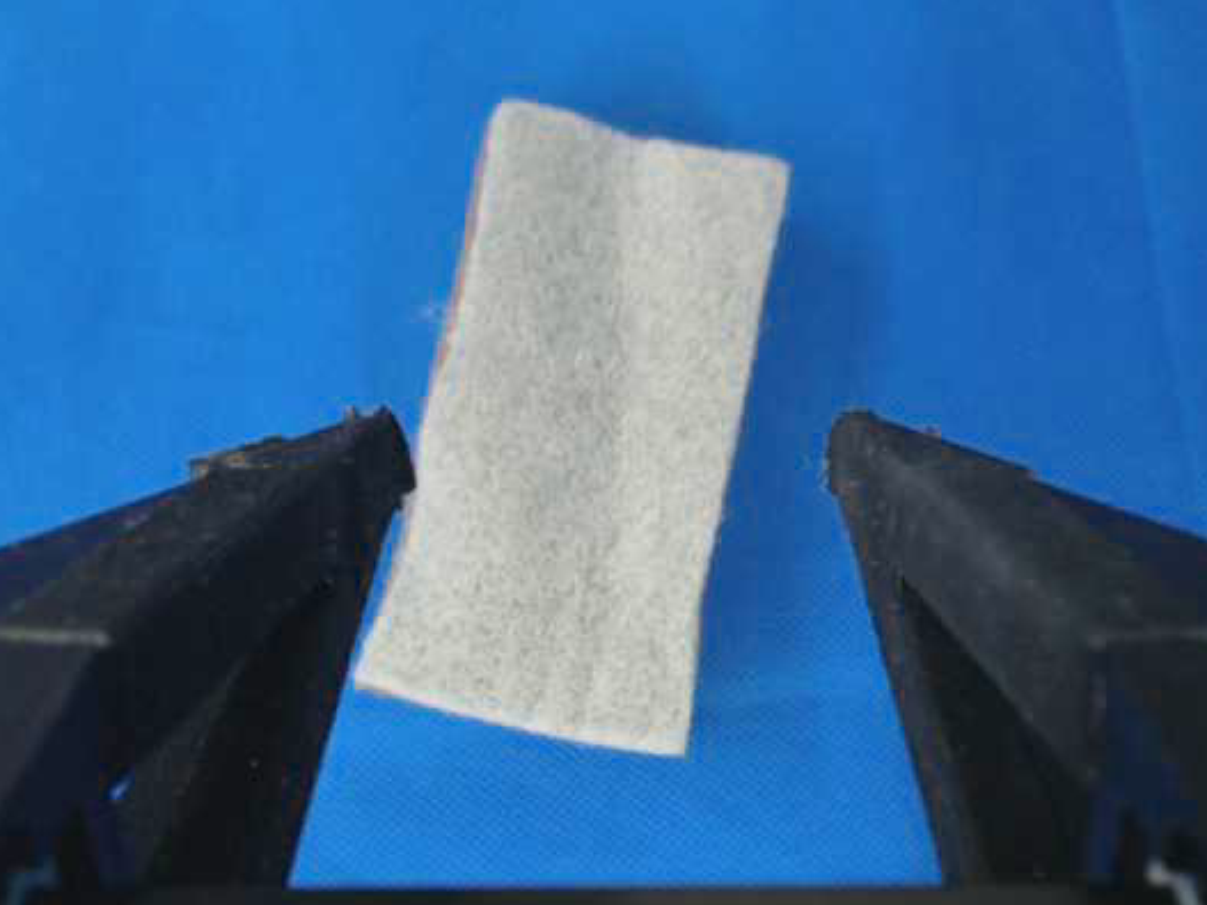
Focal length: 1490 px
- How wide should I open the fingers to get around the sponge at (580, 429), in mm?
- 52 mm.
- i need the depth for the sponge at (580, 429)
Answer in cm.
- 25.6 cm.
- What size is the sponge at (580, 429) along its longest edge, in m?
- 0.106 m.
